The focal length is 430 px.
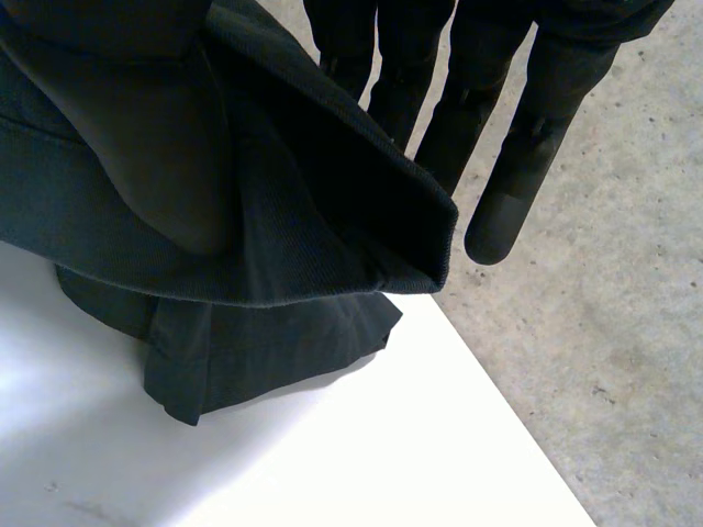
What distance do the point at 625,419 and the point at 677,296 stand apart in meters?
0.16

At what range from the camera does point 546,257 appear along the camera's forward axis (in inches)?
21.76

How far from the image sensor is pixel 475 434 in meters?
0.44

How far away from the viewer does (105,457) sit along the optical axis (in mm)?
191

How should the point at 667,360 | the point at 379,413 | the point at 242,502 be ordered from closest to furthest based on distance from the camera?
1. the point at 242,502
2. the point at 379,413
3. the point at 667,360

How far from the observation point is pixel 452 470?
37.0 centimetres

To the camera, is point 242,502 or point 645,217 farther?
point 645,217

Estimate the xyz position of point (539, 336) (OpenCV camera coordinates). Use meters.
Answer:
(0.250, 0.100, 0.562)

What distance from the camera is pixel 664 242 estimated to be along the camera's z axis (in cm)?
49.2

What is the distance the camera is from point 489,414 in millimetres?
500

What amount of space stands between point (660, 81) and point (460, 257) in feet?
1.00

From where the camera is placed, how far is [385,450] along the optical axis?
1.063 ft

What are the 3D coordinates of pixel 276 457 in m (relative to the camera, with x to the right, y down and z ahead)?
(-0.042, 0.116, 0.253)

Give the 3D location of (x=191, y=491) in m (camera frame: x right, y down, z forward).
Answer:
(-0.076, 0.112, 0.208)

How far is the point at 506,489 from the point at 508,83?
0.48 m

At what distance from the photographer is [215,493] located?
0.706ft

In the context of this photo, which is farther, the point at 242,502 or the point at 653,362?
the point at 653,362

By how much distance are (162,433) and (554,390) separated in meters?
0.50

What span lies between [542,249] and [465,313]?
0.13 meters

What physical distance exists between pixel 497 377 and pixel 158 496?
491mm

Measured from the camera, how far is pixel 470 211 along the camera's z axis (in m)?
0.59

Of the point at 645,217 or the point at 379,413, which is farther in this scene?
the point at 645,217

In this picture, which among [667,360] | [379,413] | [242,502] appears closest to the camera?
[242,502]
